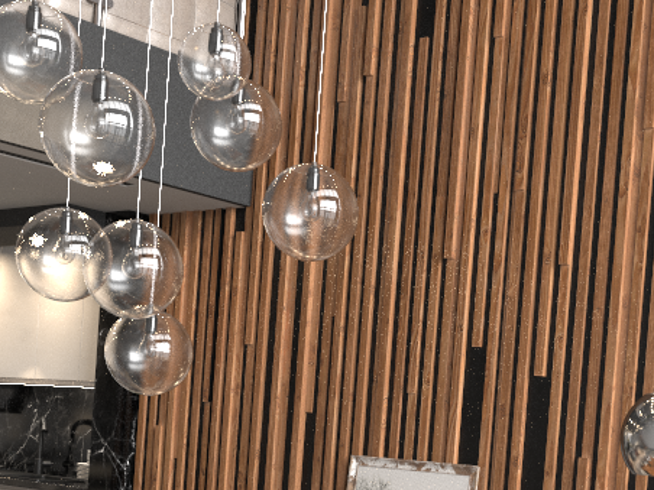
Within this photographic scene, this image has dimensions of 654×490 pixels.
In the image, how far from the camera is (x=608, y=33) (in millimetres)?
5237

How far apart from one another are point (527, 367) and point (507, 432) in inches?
11.3

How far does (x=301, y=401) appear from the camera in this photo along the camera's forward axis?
19.8 feet

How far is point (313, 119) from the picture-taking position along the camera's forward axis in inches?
248

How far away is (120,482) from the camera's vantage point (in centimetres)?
679

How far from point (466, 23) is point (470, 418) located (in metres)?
1.70

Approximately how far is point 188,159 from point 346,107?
2.58 ft

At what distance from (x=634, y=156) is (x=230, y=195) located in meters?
2.17

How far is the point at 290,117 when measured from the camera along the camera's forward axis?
6431mm

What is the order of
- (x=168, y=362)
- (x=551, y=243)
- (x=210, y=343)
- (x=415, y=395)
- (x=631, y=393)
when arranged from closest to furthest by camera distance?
(x=168, y=362) → (x=631, y=393) → (x=551, y=243) → (x=415, y=395) → (x=210, y=343)

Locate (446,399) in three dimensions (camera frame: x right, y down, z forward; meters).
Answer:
(0.51, 0.66, 5.47)

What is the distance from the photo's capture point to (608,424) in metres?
4.87

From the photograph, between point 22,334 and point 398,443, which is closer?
point 398,443

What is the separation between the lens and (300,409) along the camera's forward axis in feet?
19.7

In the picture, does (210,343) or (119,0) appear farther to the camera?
(210,343)

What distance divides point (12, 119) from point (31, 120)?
90mm

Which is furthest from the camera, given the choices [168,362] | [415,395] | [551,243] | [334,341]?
[334,341]

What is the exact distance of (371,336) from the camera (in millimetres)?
5837

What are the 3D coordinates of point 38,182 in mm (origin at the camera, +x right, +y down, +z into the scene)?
(-1382, -277, 6417)

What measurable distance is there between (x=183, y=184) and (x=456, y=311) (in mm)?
1515

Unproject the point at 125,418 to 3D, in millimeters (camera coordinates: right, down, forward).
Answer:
(-1081, 928, 6841)

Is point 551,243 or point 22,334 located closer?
point 551,243

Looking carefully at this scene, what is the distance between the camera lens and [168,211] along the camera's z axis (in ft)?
22.6
